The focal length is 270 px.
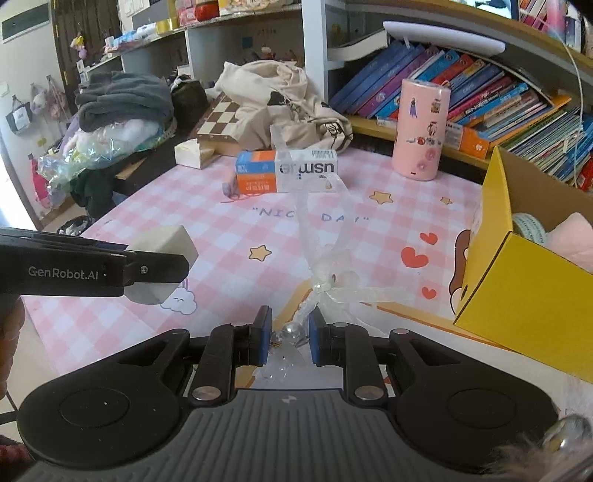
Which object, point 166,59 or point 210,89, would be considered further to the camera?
point 166,59

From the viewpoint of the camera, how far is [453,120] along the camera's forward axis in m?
0.448

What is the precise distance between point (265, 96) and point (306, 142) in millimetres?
115

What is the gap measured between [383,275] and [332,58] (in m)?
0.443

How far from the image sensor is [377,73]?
18.72 inches

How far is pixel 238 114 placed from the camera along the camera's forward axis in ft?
1.517

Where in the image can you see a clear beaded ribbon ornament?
(330,274)

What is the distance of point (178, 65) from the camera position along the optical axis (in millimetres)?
926

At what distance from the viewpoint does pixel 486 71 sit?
0.345 m

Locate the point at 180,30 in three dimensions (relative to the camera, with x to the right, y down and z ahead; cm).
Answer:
(-30.5, -62.7, 57.5)

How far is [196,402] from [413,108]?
444 mm

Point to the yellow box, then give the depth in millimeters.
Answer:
(519, 289), 160 millimeters

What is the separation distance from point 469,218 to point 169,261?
39.5 centimetres

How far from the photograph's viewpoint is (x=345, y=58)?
0.447 meters

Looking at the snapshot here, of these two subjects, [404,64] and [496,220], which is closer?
[496,220]

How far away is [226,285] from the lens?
11.12 inches

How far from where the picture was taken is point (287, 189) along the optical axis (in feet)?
1.320

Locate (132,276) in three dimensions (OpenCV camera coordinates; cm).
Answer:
(-7.2, 1.4, 11.6)

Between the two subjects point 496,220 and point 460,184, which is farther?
point 460,184
